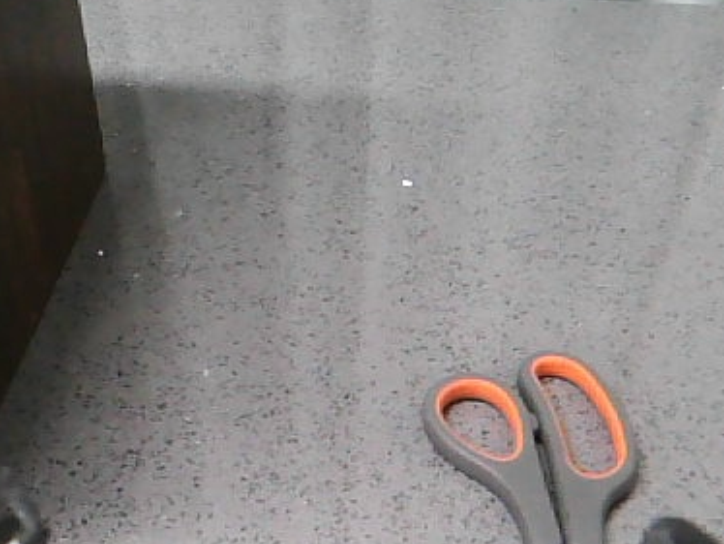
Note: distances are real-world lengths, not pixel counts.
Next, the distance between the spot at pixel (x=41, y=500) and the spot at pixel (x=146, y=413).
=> ~52 millimetres.
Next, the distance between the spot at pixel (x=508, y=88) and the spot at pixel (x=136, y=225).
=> ~248 millimetres.
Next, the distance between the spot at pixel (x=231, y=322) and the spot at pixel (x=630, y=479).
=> ~178 millimetres.
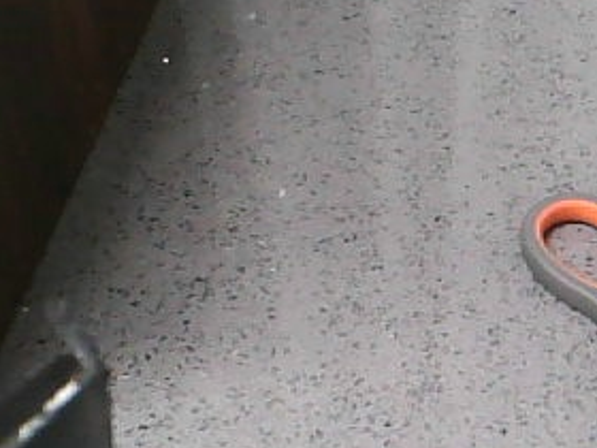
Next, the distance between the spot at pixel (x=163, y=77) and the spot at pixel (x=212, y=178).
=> ~66 millimetres.
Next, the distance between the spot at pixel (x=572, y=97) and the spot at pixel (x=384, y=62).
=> ~82 millimetres.
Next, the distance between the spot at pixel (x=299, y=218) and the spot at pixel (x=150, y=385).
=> ~82 millimetres.
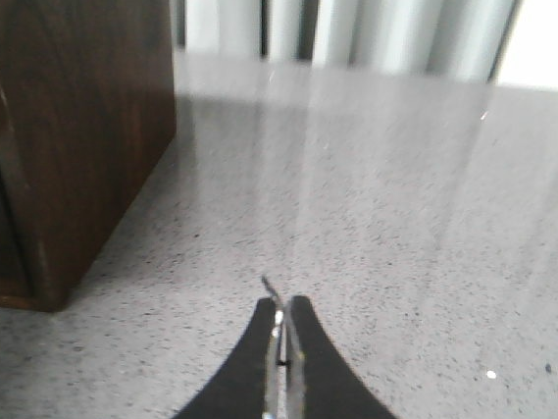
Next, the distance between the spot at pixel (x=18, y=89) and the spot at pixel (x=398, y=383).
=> ~247 millimetres.
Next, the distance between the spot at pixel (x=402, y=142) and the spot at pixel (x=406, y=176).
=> ~70 millimetres.
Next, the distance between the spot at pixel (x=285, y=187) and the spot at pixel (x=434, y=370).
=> ~206 millimetres.
